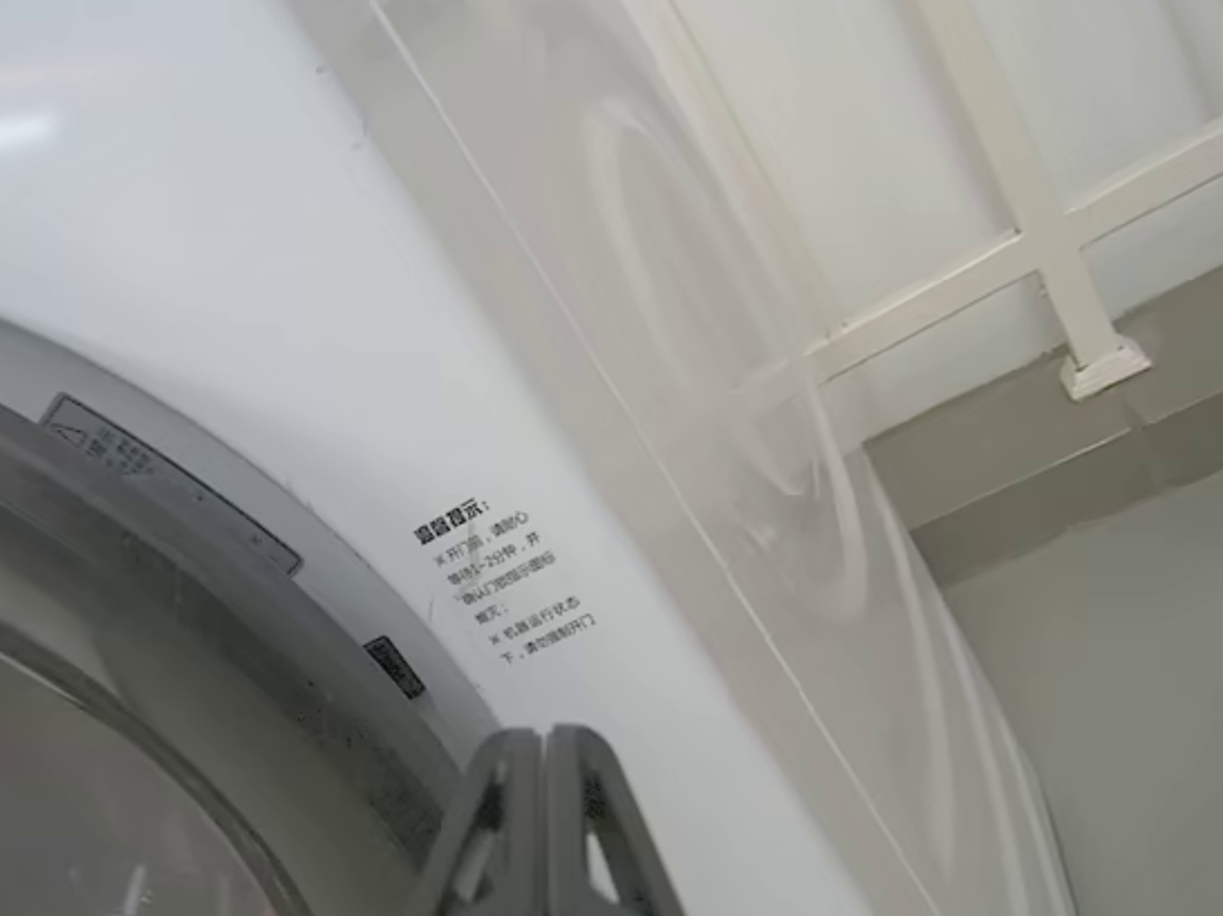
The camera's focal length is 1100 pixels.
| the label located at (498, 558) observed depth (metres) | 0.279 |
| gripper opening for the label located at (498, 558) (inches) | 1.2 |
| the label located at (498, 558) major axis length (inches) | 1.8 |
